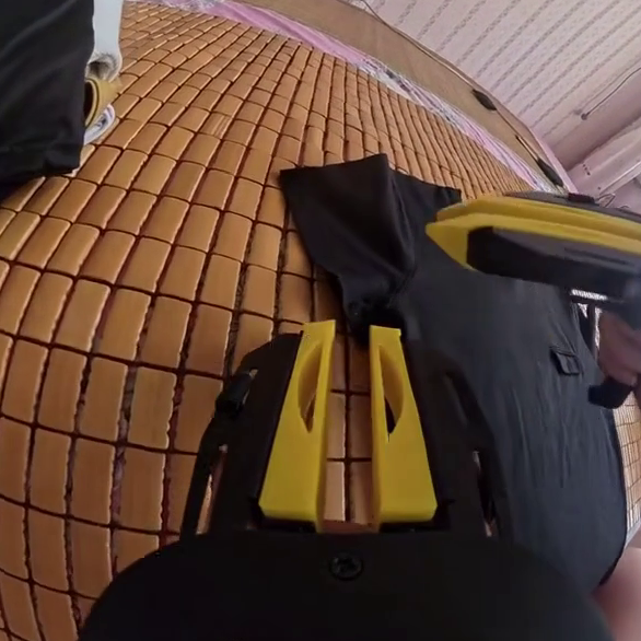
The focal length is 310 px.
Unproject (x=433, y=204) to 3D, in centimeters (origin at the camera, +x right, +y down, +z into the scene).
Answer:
(14.2, -15.0, 35.8)

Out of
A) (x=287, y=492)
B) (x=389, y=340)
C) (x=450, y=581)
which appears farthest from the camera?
(x=389, y=340)

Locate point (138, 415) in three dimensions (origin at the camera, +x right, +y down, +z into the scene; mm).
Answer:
(-99, 50, 147)

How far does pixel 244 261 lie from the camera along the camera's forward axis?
216 millimetres

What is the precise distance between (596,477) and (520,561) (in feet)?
1.587

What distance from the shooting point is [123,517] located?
0.122 m

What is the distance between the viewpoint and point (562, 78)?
1174mm

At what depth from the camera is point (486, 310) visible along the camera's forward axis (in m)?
0.317

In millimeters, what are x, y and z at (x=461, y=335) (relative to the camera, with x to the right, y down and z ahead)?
(136, 15, 279)

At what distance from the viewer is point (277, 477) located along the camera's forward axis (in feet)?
0.219

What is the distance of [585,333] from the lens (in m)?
0.443

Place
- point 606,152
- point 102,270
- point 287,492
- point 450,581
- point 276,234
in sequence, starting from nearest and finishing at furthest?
point 450,581 < point 287,492 < point 102,270 < point 276,234 < point 606,152

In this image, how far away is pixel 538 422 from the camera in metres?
0.282

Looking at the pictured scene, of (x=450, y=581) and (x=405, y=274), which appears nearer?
(x=450, y=581)

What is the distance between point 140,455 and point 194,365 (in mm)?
58

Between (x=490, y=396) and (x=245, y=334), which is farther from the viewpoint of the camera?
(x=490, y=396)

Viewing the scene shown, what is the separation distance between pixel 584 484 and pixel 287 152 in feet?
1.811

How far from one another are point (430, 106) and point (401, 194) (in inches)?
19.87

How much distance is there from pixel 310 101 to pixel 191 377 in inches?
15.15

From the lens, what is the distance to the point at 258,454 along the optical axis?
7.2 centimetres

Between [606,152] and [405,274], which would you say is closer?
[405,274]

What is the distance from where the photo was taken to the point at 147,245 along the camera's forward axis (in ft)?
0.621

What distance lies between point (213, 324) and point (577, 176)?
8.418ft
